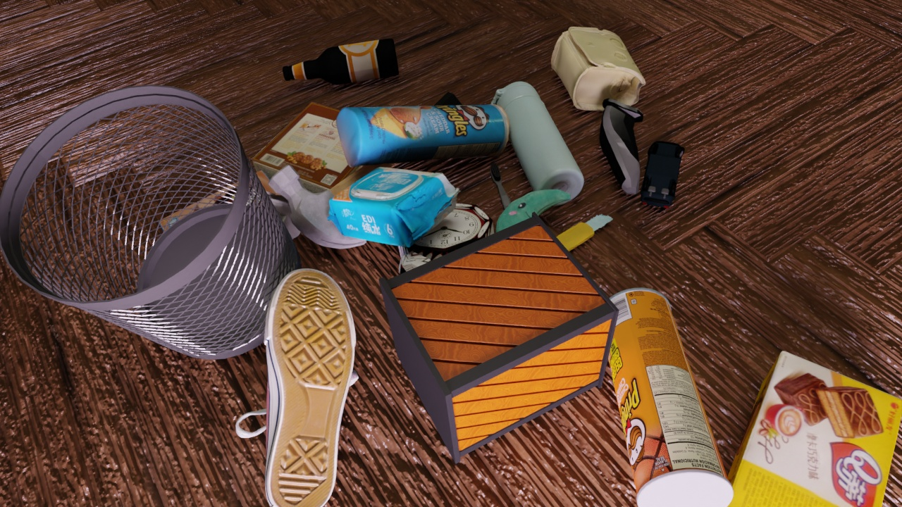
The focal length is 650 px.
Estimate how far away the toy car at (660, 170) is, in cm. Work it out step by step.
Opposite edges: (668, 142), (654, 206)
Real size across the view ≈ 8.6 cm
Size in pixels = √((668 − 654)² + (206 − 142)²) = 66 px
Depth = focal length × real size ÷ size in pixels = 650 × 8.6 ÷ 66 = 84.7 cm
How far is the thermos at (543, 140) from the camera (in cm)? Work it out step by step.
Opposite edges: (513, 82), (572, 199)
Real size across the view ≈ 17.9 cm
Size in pixels = √((572 − 513)² + (199 − 82)²) = 131 px
Depth = focal length × real size ÷ size in pixels = 650 × 17.9 ÷ 131 = 88.8 cm
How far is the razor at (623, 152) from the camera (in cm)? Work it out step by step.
Opposite edges: (628, 105), (625, 192)
Real size across the view ≈ 11.7 cm
Size in pixels = √((628 − 625)² + (192 − 105)²) = 87 px
Depth = focal length × real size ÷ size in pixels = 650 × 11.7 ÷ 87 = 87.4 cm
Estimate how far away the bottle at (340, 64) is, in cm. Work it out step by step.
Opposite edges: (282, 73), (397, 56)
Real size across the view ≈ 18.6 cm
Size in pixels = √((397 − 282)² + (73 − 56)²) = 116 px
Depth = focal length × real size ÷ size in pixels = 650 × 18.6 ÷ 116 = 104.2 cm
